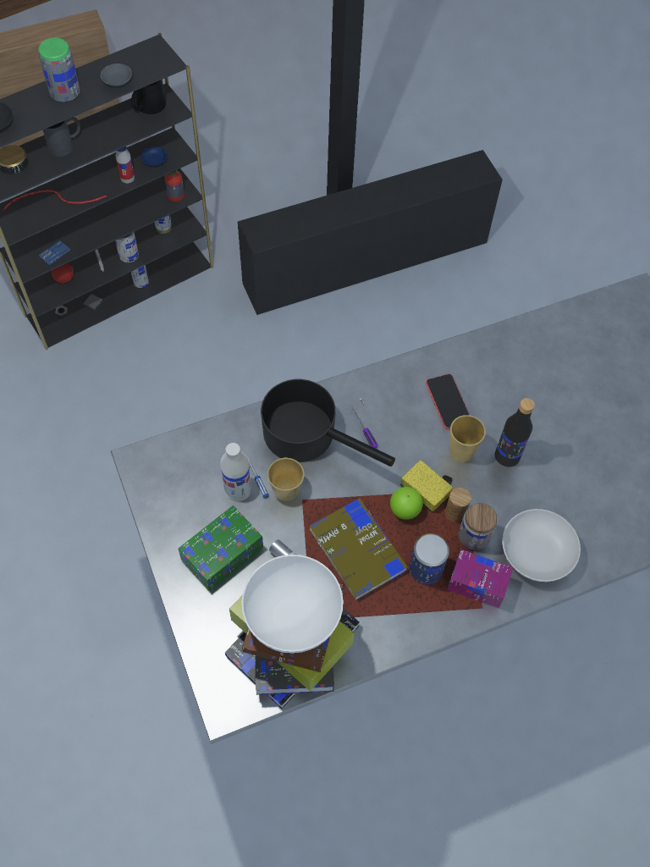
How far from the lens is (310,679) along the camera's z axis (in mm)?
1901

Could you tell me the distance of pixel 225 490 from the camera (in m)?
2.213

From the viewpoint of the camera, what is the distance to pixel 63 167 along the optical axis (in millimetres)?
2815

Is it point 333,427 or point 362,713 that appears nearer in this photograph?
point 333,427

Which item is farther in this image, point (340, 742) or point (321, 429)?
point (340, 742)

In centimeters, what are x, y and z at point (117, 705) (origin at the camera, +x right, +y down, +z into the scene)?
(-58.2, 76.2, 277.5)

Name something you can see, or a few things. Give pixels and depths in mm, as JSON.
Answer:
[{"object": "screwdriver", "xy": [259, 483], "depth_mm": 2240}, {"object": "box", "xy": [221, 547], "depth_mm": 2110}]

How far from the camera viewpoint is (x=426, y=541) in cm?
207.3

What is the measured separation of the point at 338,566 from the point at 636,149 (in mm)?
2527

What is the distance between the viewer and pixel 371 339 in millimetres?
3403

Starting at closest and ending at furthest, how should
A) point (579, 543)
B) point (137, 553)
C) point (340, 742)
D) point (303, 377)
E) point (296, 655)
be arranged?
point (296, 655) → point (579, 543) → point (340, 742) → point (137, 553) → point (303, 377)

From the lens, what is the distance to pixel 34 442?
3179 mm

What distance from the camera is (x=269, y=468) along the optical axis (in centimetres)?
218.5

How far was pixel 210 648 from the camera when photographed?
2.065 m

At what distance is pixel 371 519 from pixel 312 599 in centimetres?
31.1

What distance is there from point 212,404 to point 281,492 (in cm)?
114.6

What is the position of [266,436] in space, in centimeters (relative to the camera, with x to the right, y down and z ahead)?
(-13.4, 0.7, 226.2)

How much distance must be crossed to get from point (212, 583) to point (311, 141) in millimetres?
2280
